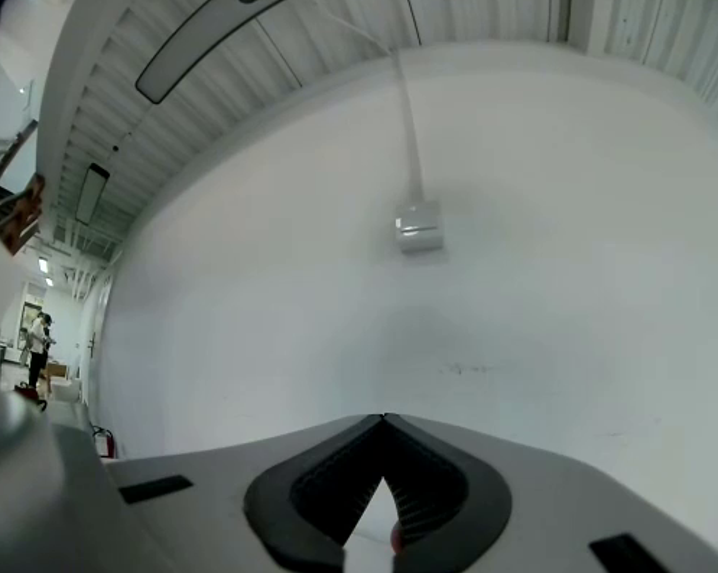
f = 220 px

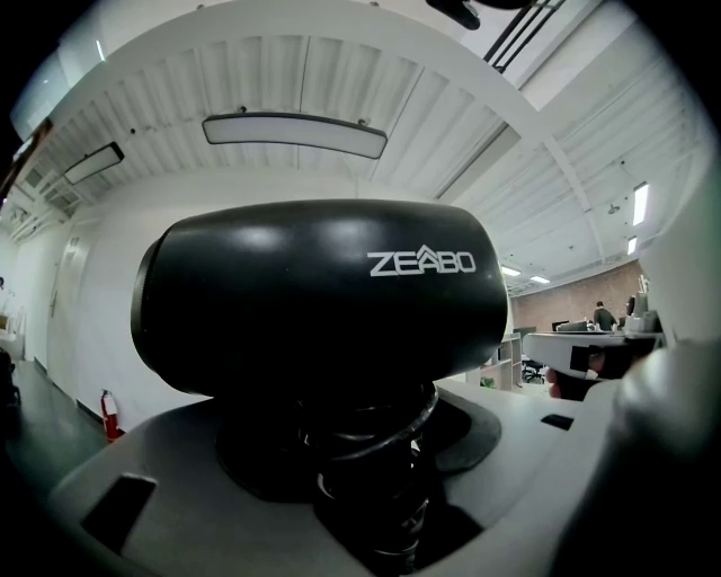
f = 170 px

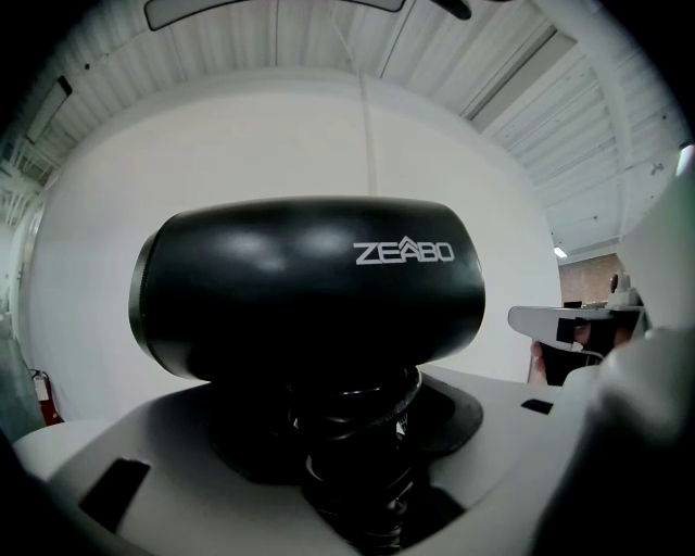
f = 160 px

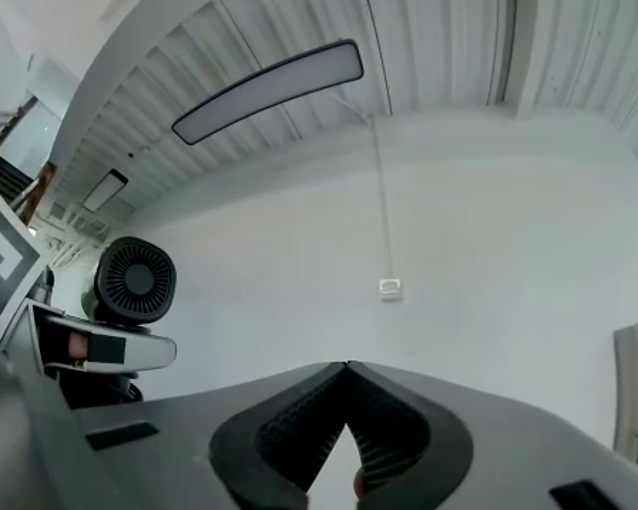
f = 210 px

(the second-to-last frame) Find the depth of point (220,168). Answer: 0.383 m
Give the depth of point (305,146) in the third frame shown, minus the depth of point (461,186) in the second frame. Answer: -0.906 m
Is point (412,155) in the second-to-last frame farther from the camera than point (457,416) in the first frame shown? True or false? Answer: True
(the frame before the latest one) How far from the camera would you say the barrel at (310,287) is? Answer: 0.064 m
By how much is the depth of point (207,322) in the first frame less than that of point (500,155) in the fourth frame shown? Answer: 0.270 m
